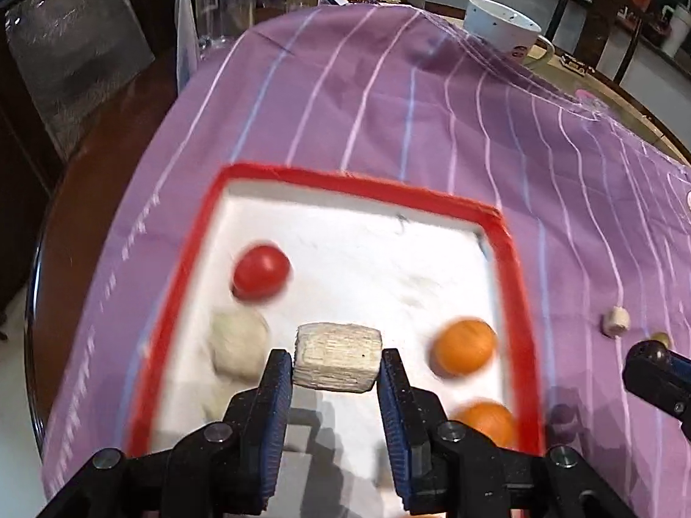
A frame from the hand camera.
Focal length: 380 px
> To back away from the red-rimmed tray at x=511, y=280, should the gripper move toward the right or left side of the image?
Left.
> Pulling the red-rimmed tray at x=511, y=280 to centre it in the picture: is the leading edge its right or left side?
Left.
